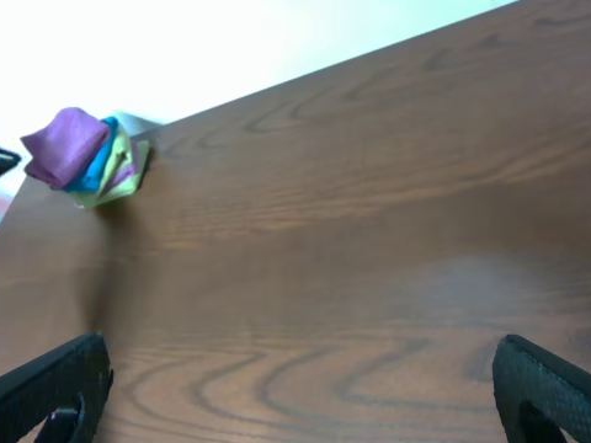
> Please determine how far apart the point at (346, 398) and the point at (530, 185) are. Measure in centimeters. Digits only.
31.8
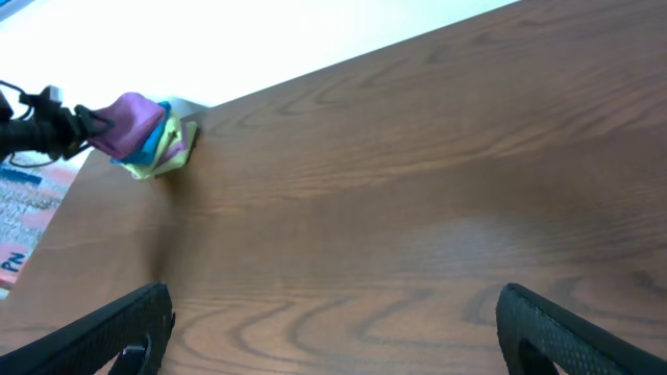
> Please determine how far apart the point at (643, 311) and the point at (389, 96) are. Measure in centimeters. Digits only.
47.0
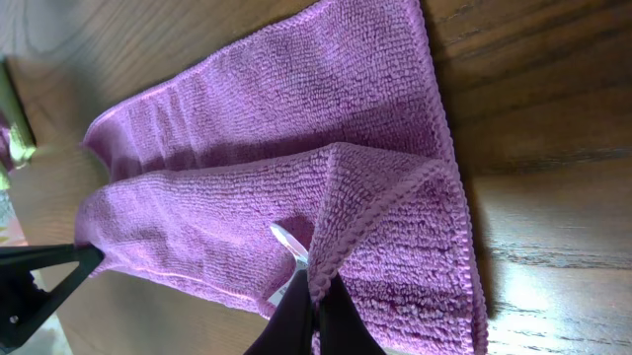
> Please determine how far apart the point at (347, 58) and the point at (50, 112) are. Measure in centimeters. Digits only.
40.0
